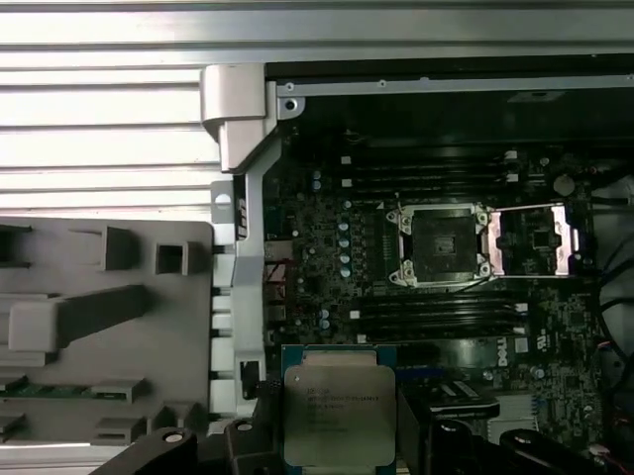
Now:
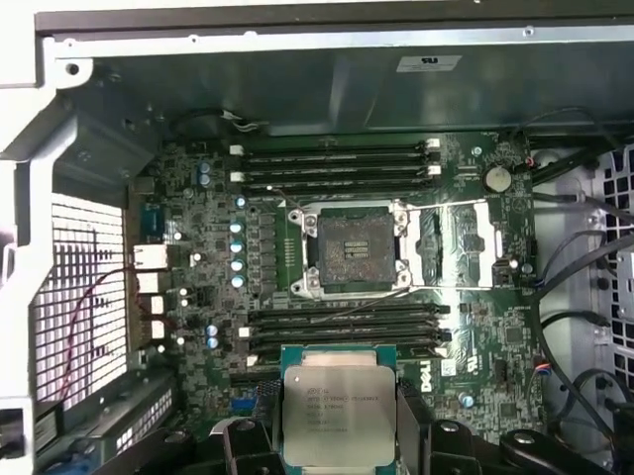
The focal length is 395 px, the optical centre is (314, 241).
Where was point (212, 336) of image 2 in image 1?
[325, 319]
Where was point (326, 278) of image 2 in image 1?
[419, 269]
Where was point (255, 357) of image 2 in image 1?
[364, 336]
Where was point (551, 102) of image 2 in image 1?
[617, 122]
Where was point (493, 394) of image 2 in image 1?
[559, 368]
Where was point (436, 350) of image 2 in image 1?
[514, 329]
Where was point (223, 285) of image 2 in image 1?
[331, 275]
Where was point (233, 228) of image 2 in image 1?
[341, 226]
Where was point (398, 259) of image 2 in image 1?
[479, 253]
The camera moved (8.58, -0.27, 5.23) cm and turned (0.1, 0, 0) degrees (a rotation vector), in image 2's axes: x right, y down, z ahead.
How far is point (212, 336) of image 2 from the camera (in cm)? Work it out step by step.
In image 1: (325, 319)
Lens distortion: small
Without the rotation = (325, 319) rotated by (-0.1, 0, 0) degrees = (325, 320)
Shift in x = 325 - 212 = 113 px
Pixels from centre = 325 - 314 = 11 px
Depth = (focal length * move right - pixels from centre * move ahead) / shift = (395 * 8.58 - 11 * 5.23) / 113 = (3389.1 - 57.53) / 113 = 3331.57 / 113 = 29.5 cm
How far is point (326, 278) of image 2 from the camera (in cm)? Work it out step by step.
In image 1: (419, 269)
Lens distortion: small
Without the rotation = (419, 269) rotated by (-0.1, 0, 0) degrees = (419, 270)
Shift in x = 419 - 326 = 93 px
Pixels from centre = 419 - 314 = 105 px
Depth = (focal length * move right - pixels from centre * move ahead) / shift = (395 * 8.58 - 105 * 5.23) / 93 = (3389.1 - 549.15) / 93 = 2839.95 / 93 = 30.5 cm
